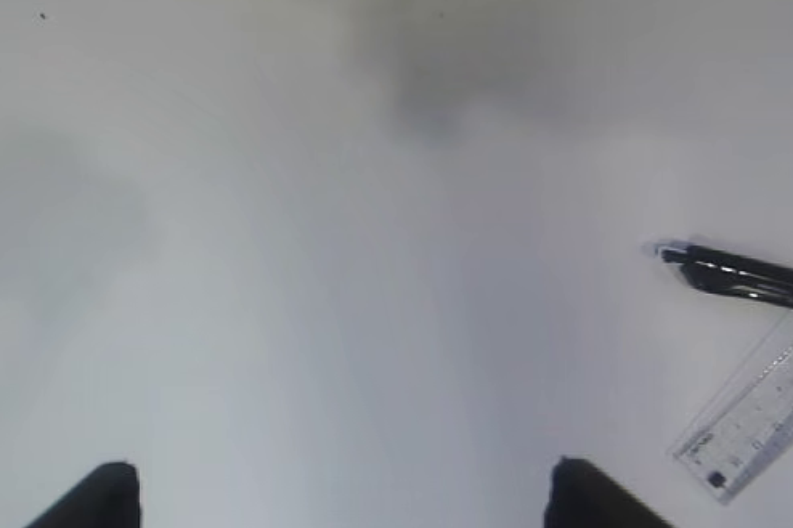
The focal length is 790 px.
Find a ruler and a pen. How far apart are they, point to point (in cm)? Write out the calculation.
Ruler: at (736, 443), depth ≈ 30.5 cm
Pen: at (718, 272), depth ≈ 29.6 cm
Gap across the image ≈ 6.6 cm
Depth gap = 30.5 − 29.6 = 0.9 cm
Total distance = √(gap across the image² + depth gap²) = √(6.6² + 0.9²) = 6.7 cm
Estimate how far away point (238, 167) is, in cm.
29.9
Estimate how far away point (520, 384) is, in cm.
30.4
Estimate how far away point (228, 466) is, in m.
0.306
